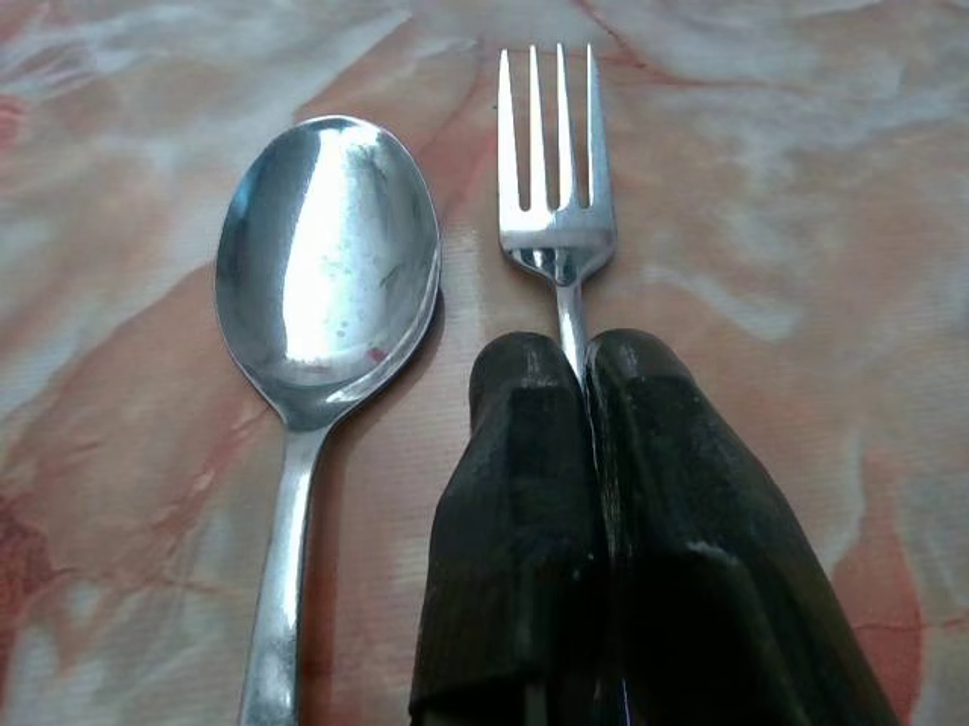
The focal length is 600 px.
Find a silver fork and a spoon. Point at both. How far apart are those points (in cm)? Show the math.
Silver fork: at (563, 242), depth ≈ 12.1 cm
Spoon: at (327, 263), depth ≈ 10.5 cm
Gap in the image plane ≈ 4.4 cm
Depth gap = 12.1 - 10.5 = 1.6 cm
Total distance = √(gap in the image plane² + depth gap²) = √(4.4² + 1.6²) = 4.7 cm
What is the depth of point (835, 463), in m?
0.10
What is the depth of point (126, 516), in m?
0.10
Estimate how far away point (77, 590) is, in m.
0.09
